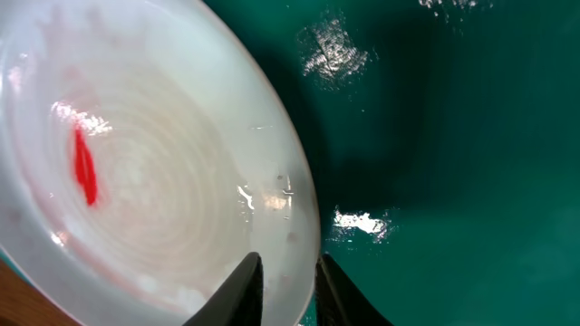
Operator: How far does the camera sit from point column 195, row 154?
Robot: about 11.7 cm
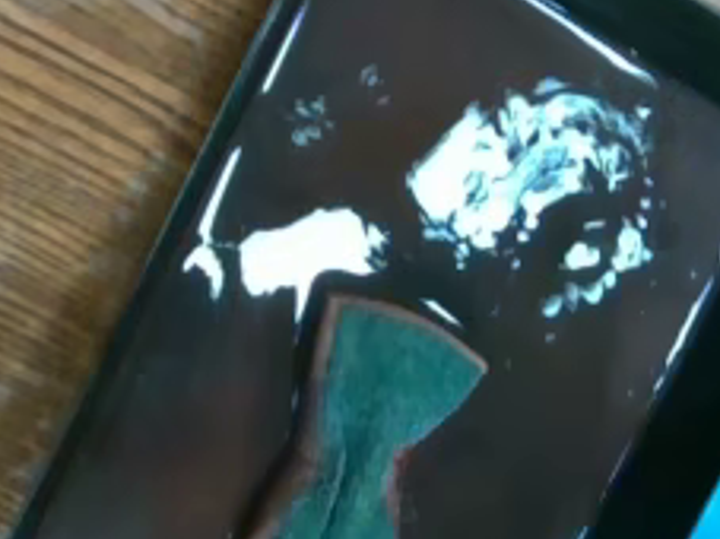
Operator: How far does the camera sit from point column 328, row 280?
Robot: about 32.9 cm
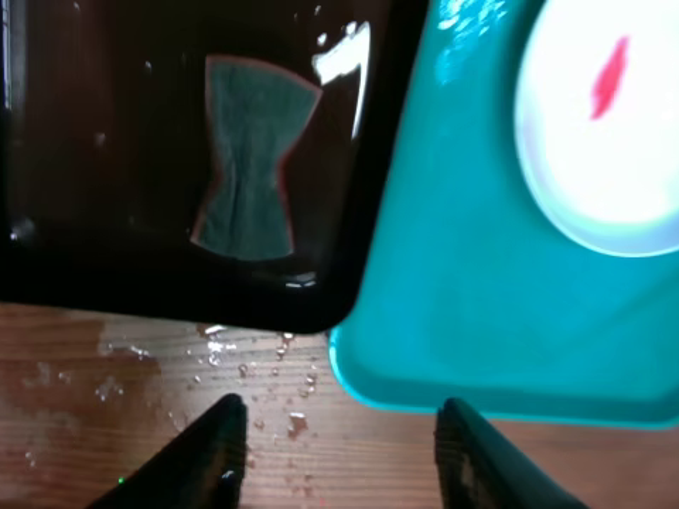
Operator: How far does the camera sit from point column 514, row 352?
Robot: about 31.0 cm
